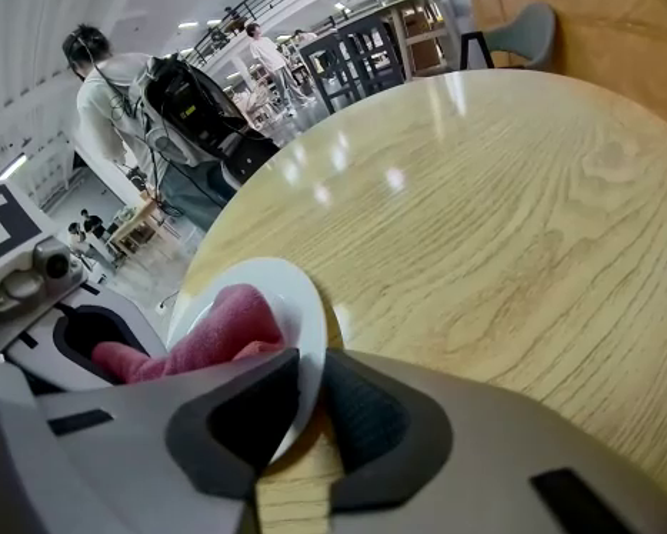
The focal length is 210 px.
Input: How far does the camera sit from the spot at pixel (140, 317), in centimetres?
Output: Approximately 13.1 centimetres.
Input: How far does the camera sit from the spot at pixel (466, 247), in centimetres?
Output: Approximately 11.6 centimetres.
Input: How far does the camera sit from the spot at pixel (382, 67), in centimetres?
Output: Approximately 184.6 centimetres.
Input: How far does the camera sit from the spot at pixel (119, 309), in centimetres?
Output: Approximately 12.2 centimetres.
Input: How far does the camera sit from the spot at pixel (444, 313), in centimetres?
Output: Approximately 10.3 centimetres.
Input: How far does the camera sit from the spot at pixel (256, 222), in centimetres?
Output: Approximately 24.2 centimetres.
